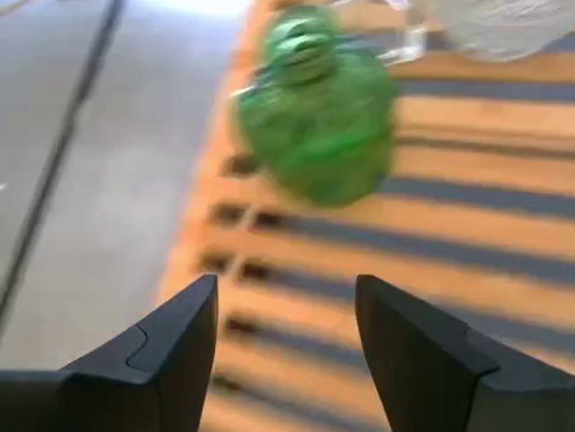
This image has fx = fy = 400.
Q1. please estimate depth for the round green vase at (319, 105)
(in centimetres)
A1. 14.9

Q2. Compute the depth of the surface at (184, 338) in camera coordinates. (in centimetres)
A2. 6.8

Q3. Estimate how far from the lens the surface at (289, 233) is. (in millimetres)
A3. 196

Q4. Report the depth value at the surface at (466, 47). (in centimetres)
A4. 19.3

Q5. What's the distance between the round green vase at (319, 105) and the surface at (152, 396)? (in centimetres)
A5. 12.0

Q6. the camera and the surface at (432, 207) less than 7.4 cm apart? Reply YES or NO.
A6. NO.

